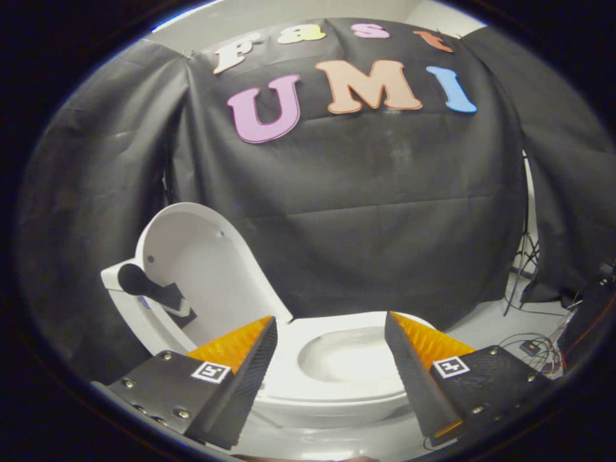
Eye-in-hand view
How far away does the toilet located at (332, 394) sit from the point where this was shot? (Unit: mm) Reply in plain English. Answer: 252 millimeters or so.
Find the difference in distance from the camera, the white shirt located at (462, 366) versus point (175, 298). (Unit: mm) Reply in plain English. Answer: I can't find the white shirt in this picture.
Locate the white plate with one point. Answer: I can't tell, because I don't see any white plate.
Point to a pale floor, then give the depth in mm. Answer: (486, 324), 633 millimeters
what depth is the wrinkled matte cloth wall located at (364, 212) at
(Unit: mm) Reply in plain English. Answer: Looks like 702 millimeters.
